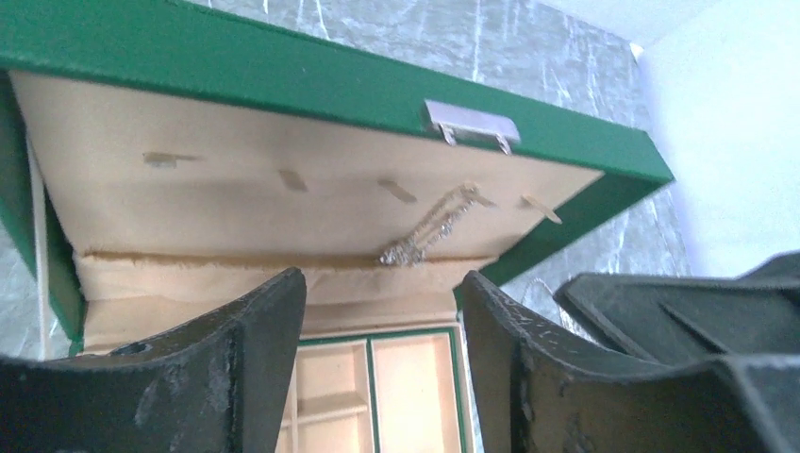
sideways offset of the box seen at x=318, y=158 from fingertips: Left 2.0 centimetres.
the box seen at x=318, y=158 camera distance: 13.1 centimetres.
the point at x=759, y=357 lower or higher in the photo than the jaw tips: Lower.
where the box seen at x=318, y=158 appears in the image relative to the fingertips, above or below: Above.
